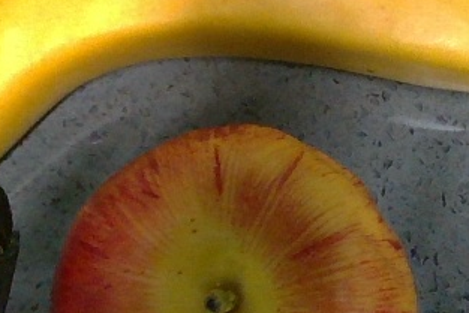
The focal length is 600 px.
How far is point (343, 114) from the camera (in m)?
0.167
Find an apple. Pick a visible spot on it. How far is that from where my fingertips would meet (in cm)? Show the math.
Where the fingertips would meet: pixel (248, 196), depth ≈ 10.2 cm
Apple: pixel (234, 285), depth ≈ 9.7 cm
Ahead = object depth − fingertip depth = 9.7 − 10.2 = -0.5 cm
Right of the fingertips ≈ -0.3 cm
Down from the fingertips ≈ 1.4 cm
Total distance = √(ahead² + right² + down²) = √((-0.5)² + (-0.3)² + 1.4²) = 1.5 cm
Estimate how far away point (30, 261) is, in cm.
16.6
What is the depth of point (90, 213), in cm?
10.7
